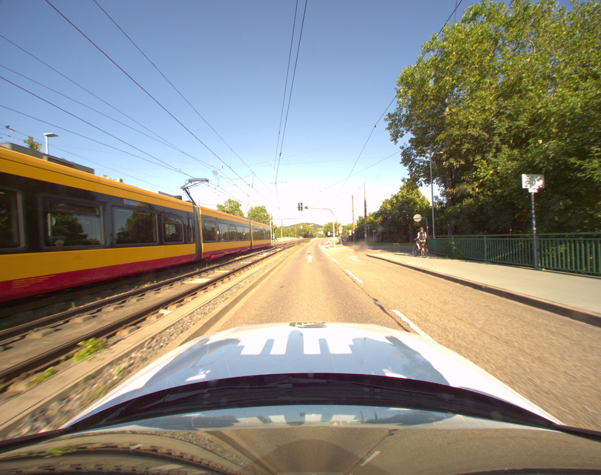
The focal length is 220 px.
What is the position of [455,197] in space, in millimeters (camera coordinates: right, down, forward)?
(11043, -2788, 16424)

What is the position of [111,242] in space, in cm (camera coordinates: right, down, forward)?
(-672, 21, 782)

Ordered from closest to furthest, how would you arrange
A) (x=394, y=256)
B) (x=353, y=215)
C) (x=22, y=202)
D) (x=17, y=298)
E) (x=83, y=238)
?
(x=17, y=298) → (x=83, y=238) → (x=22, y=202) → (x=394, y=256) → (x=353, y=215)

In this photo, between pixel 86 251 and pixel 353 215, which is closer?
pixel 86 251

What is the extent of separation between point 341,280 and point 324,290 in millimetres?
1542

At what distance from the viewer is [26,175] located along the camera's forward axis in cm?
481

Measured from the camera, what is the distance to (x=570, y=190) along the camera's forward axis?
7924 mm

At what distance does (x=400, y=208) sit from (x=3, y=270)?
4455 centimetres

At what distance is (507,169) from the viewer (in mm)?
12010

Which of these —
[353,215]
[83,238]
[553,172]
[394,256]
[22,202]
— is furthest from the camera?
[353,215]

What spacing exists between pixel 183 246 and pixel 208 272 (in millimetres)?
1762

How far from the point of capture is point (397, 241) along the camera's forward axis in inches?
1790

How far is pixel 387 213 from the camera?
49664mm

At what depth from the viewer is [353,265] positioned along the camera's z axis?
1177 cm

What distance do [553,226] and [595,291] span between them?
15.8ft

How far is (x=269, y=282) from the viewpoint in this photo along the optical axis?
771 cm

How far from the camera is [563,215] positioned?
782cm

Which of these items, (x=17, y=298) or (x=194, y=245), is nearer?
(x=17, y=298)

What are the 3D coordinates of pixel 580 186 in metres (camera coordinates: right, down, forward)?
(9.17, -1.62, 7.49)

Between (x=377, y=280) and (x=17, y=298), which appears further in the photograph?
(x=377, y=280)

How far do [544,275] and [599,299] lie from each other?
289 cm

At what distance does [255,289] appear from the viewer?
22.3ft

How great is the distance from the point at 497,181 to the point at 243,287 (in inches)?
562
